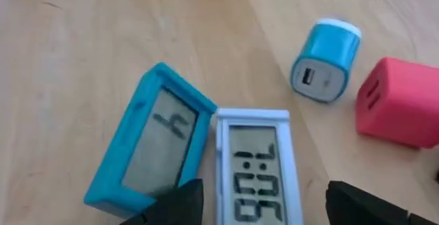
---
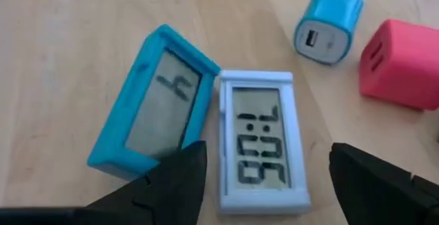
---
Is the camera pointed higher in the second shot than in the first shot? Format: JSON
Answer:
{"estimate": "no"}
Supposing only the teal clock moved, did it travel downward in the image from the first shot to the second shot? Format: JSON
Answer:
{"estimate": "no"}
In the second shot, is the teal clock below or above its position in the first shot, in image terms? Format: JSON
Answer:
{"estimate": "above"}
